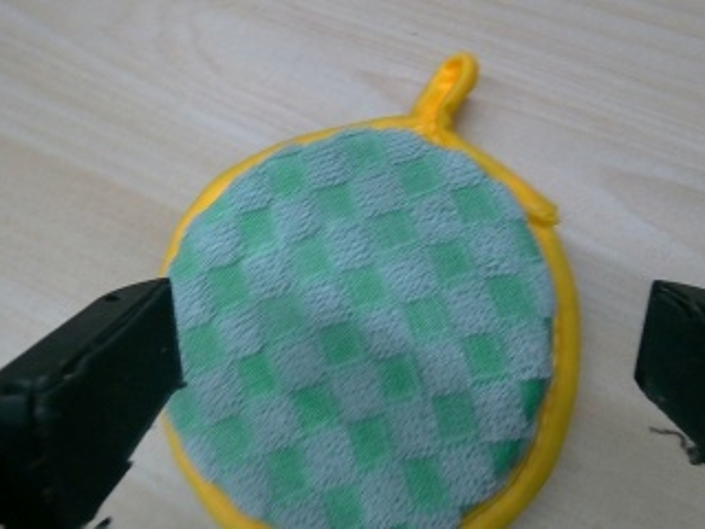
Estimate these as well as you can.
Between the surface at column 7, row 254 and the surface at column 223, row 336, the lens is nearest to the surface at column 223, row 336.
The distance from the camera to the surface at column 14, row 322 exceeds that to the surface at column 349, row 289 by 4 cm.
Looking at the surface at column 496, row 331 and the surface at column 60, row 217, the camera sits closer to the surface at column 496, row 331.
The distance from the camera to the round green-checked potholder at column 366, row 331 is 12 cm.
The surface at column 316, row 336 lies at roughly 12 cm from the camera.
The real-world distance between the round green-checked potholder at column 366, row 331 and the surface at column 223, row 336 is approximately 4 cm.
